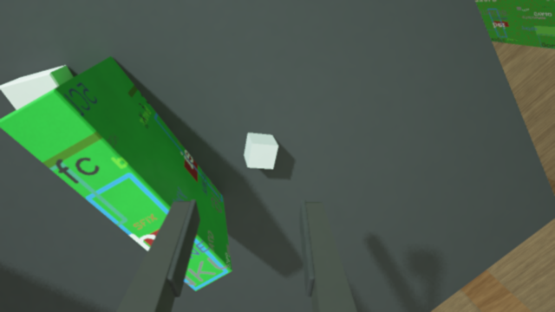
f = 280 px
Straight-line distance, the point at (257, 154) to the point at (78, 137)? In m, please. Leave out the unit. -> 0.11
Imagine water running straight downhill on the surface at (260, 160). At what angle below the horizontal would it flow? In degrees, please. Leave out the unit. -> 0
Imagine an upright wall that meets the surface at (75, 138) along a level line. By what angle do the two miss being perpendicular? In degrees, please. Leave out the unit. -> 0
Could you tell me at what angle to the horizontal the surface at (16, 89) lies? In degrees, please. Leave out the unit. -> 0
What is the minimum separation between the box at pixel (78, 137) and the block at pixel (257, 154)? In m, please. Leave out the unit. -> 0.03
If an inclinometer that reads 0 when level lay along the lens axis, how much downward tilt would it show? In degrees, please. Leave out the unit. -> 59
